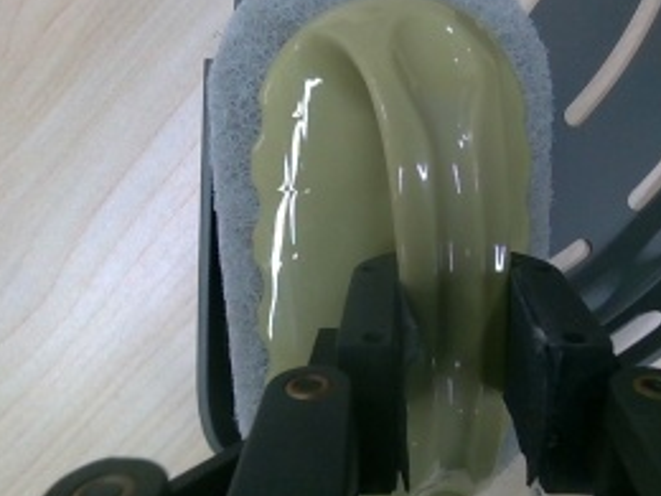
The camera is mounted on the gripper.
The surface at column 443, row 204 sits 9.3 cm from the camera.
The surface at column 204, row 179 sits 19.0 cm from the camera.
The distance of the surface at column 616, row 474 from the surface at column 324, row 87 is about 7.6 cm.
